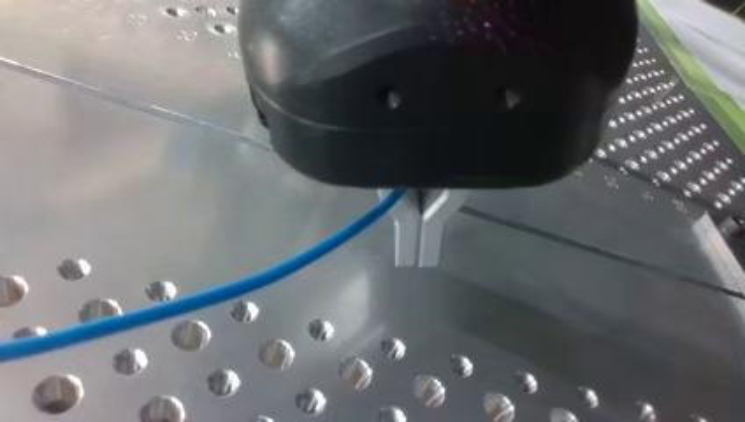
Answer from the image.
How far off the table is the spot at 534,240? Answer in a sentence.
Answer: It's 0.0 in up.
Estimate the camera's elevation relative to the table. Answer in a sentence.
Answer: The camera is at 4.4 in.
